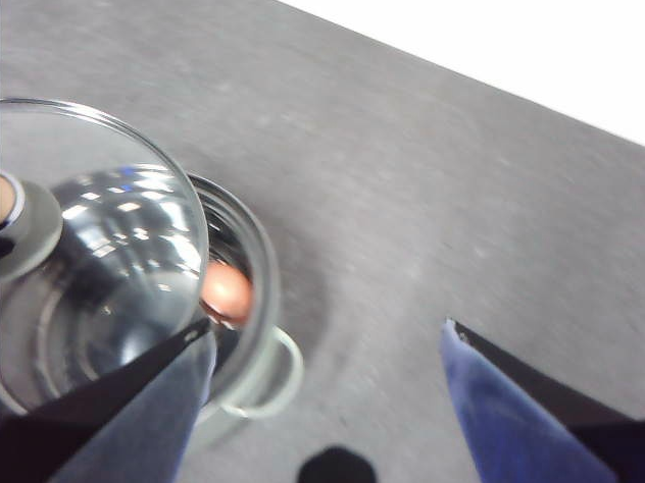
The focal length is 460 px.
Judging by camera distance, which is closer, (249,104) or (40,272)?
(40,272)

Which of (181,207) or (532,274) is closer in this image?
(181,207)

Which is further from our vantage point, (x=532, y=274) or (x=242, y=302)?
(x=532, y=274)

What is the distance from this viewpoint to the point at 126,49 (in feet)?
2.161

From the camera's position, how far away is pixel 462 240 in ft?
1.814

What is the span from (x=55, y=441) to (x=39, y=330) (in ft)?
1.363

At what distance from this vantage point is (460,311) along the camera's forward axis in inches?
20.10

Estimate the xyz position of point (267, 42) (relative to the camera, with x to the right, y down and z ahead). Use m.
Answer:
(-0.081, -0.296, 0.685)

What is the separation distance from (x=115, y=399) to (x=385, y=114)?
603 millimetres

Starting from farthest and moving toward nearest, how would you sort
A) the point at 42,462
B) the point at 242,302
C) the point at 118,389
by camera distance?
the point at 242,302 > the point at 118,389 > the point at 42,462

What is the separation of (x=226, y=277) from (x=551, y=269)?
379mm

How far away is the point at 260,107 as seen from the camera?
0.626m

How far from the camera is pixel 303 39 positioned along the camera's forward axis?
694 mm

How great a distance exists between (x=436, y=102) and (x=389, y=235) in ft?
0.765

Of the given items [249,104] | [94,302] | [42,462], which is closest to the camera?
[42,462]

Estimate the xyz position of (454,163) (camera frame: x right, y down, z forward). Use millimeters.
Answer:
(175, -103, 606)

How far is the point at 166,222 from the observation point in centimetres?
42.8

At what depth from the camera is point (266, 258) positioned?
37.3 cm

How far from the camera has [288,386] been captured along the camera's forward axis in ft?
1.128

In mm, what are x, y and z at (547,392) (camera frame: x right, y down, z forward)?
(43, 29, 88)

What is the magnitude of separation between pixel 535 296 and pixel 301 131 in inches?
13.91

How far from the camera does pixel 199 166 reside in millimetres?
575

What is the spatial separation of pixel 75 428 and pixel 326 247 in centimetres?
46.8
